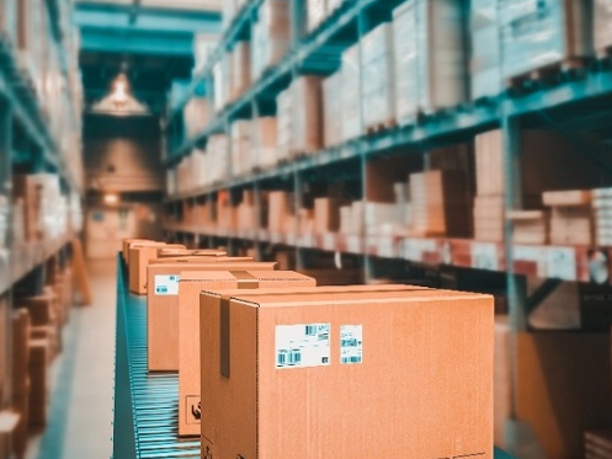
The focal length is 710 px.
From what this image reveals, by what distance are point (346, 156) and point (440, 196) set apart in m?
1.37

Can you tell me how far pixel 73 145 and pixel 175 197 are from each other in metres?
3.97

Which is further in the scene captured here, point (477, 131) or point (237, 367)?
point (477, 131)

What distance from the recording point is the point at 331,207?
5.67 metres

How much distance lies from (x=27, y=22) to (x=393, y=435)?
11.5 ft

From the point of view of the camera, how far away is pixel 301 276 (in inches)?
82.1

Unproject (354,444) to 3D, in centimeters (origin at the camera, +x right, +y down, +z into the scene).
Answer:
(7, 33, 108)

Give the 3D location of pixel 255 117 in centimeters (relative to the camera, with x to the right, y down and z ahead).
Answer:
(-53, -117, 751)

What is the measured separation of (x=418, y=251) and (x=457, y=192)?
1.29 ft

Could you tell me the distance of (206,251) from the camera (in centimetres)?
403

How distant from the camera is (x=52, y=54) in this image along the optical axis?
6094 millimetres

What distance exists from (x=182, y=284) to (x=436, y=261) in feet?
7.20

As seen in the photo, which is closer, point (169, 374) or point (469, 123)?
point (169, 374)

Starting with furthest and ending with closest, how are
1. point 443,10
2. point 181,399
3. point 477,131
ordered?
point 477,131, point 443,10, point 181,399

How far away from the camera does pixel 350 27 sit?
534 cm

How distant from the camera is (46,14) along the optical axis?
5294 mm

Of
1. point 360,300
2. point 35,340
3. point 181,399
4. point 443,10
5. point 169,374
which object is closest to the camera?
point 360,300

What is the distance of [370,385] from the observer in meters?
1.09

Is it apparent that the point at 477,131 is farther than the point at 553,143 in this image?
Yes

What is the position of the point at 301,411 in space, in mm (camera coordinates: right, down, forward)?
(-7, 266, 1038)

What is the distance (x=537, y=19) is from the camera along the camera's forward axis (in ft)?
9.35

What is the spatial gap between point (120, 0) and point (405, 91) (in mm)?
10111

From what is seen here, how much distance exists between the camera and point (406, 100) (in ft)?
12.9
